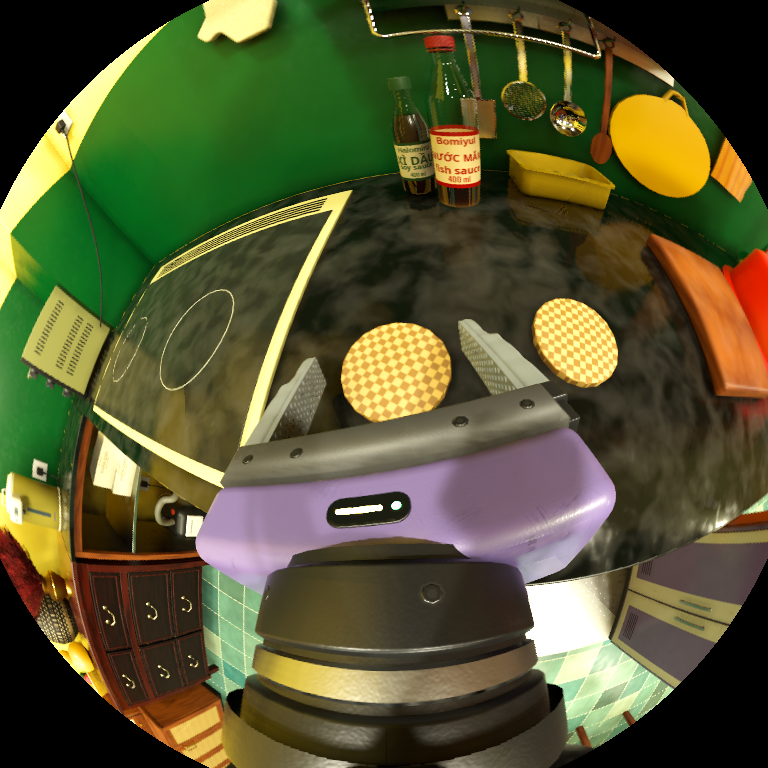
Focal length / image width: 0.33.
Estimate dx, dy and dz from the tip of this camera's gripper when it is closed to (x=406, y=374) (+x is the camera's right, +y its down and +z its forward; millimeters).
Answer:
(14, 15, 10)

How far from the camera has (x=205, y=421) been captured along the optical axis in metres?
0.223

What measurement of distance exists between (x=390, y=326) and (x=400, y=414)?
7.9 cm

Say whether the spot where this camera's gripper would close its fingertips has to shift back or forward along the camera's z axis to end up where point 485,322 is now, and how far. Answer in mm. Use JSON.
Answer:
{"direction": "forward", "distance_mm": 22}

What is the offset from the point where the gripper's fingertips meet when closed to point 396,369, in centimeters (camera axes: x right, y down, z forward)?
(0.6, 1.1, 1.3)

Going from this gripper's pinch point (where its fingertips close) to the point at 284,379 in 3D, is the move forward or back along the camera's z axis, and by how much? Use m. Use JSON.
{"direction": "forward", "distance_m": 0.044}

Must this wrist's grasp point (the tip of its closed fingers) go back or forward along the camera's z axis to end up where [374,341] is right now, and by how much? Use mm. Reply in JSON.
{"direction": "forward", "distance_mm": 29}

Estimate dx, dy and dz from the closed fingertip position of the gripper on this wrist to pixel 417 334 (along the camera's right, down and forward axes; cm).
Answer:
(2.4, -1.8, 2.2)

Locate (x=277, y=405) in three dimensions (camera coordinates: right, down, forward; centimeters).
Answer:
(-5.8, 1.2, 13.0)

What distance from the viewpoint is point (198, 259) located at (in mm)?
421

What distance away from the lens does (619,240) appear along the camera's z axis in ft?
0.703

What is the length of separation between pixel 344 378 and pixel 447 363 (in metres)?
0.083

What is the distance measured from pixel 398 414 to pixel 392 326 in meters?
0.079

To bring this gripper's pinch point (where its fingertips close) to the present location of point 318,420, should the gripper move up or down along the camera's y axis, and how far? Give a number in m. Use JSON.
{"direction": "down", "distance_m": 0.053}

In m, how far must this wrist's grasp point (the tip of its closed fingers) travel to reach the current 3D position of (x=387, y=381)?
0.023

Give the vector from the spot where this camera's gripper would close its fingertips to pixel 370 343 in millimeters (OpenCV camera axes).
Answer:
(-15, -12, 29)

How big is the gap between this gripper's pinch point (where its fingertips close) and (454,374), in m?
0.055

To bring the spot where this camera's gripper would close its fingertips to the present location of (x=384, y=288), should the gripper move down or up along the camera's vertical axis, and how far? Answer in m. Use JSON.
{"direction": "up", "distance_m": 0.075}

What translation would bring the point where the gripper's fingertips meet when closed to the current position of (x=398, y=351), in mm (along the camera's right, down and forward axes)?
(8, -4, 20)

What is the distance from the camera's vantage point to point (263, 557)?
0.044 meters
